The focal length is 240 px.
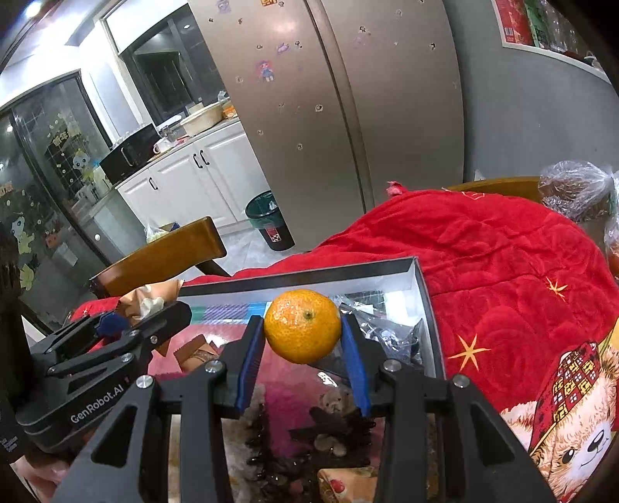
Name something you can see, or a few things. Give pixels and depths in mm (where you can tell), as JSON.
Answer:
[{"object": "small round orange mandarin", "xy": [302, 326], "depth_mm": 105}, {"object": "shallow grey-rimmed cardboard box tray", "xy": [419, 298], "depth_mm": 151}, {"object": "crumpled clear plastic bag", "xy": [383, 321]}]

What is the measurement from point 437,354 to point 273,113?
917mm

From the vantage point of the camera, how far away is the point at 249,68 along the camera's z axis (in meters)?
0.637

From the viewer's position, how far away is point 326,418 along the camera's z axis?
10.3 centimetres

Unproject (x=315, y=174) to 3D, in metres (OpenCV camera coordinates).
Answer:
(0.051, -0.356, 0.968)

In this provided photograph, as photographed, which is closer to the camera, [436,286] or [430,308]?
[430,308]

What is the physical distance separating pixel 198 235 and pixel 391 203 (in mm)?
304

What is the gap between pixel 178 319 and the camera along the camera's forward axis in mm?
137

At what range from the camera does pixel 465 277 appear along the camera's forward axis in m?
0.168

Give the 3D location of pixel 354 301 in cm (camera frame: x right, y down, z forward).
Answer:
(4.1, 3.5, 18.6)

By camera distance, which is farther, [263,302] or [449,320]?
[263,302]

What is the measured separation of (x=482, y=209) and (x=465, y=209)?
2.6 cm

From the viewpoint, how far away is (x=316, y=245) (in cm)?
128.0

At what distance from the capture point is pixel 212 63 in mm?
1186

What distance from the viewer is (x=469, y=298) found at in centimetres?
15.6

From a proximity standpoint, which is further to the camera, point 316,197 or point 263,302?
point 316,197

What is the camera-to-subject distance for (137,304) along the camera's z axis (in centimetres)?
13.0

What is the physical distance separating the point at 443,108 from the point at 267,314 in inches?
39.43
